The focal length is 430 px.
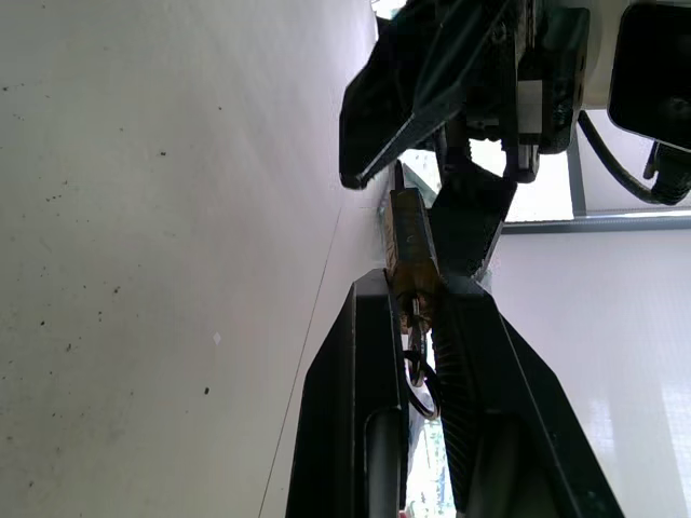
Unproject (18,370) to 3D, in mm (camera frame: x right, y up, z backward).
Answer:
(-99, -34, -129)

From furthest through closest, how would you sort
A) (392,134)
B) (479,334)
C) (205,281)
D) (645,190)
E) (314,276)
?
(314,276), (205,281), (645,190), (392,134), (479,334)

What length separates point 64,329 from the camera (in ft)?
0.476

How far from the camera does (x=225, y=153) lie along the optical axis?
0.247 m

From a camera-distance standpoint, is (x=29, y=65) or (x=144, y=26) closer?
(x=29, y=65)

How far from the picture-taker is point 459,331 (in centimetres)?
7.0

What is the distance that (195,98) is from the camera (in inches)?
8.70

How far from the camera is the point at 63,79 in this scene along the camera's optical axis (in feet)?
0.487

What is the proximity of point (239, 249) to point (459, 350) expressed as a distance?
0.682 feet

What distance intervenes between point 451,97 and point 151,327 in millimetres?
152

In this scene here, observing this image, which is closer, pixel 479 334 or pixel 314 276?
pixel 479 334

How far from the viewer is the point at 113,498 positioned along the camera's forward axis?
0.529 ft

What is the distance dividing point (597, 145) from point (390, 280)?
175 millimetres

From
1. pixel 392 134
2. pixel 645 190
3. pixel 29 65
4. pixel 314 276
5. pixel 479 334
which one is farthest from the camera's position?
pixel 314 276

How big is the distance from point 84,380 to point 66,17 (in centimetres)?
13.1

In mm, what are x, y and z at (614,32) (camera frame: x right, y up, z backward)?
(86, 71, -132)

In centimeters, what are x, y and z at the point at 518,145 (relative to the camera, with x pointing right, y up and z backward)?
(6.0, 3.9, -14.3)

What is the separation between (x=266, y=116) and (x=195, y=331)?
0.161 metres

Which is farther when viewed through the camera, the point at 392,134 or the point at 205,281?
the point at 205,281

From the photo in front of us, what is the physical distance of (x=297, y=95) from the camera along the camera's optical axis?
35.1cm

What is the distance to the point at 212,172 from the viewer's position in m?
0.233

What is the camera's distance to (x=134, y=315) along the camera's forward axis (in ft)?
0.576

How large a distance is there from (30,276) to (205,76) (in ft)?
0.474
